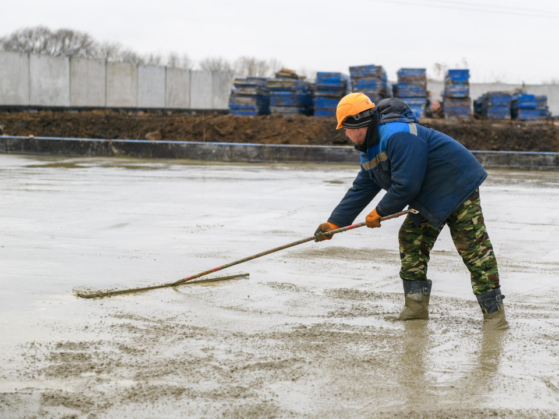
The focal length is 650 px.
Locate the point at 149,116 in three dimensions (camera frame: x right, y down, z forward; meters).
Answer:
(-4.69, -3.34, 23.30)

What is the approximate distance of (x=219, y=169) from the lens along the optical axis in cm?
1551

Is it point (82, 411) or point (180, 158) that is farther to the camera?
point (180, 158)

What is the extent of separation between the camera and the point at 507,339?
3.78 meters

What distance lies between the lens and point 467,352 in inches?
140

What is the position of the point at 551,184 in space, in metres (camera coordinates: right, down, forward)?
(5.68, -0.53, 13.51)

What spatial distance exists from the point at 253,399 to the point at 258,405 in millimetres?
71

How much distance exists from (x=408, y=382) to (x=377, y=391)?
0.21 m

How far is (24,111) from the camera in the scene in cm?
2536

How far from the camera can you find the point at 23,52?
26.1m

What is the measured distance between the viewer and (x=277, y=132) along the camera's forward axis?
21.1 m

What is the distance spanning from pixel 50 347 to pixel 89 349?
21 centimetres

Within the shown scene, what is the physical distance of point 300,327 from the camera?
13.0ft

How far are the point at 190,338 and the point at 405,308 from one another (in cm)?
141

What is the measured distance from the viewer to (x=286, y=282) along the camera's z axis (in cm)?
508

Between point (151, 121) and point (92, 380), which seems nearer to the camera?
point (92, 380)

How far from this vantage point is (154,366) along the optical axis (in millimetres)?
3227

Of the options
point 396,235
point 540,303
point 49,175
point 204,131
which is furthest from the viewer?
point 204,131

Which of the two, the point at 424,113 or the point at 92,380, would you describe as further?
the point at 424,113

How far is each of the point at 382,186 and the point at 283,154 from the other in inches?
573

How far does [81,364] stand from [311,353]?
1181mm

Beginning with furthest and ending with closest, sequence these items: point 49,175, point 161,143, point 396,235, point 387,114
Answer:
point 161,143, point 49,175, point 396,235, point 387,114

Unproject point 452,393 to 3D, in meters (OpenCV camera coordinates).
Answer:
(0.79, 0.84, 2.96)
